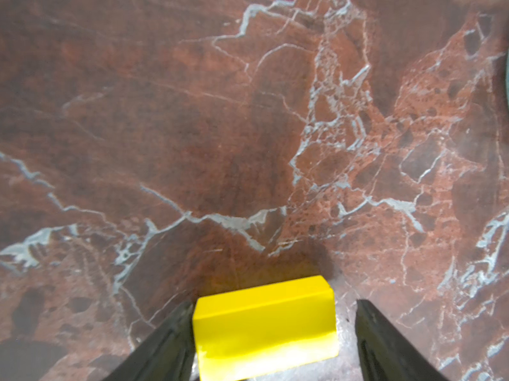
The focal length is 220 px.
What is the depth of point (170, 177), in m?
0.09
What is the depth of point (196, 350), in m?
0.09
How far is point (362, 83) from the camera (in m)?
0.11
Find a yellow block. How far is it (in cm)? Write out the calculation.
Location: (264, 329)
Edges: (195, 343), (335, 317)
Span in pixels = sqrt((335 - 195)^2 + (343 - 317)^2) = 142 px
Real span ≈ 5.7 cm
Depth = focal length * real span / span in pixels = 220 * 5.7 / 142 = 8.8 cm
